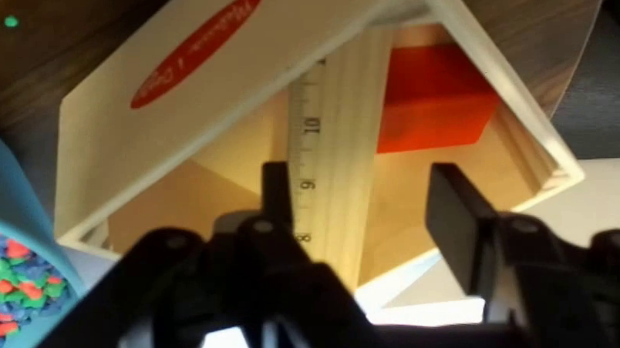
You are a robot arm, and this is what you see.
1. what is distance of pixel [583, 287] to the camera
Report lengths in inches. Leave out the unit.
4.1
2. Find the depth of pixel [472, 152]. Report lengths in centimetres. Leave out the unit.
24.8
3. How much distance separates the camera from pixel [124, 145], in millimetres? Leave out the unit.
164
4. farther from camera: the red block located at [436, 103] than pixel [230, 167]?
no
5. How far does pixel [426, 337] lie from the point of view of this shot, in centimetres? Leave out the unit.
9.8
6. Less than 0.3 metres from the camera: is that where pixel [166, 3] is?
yes
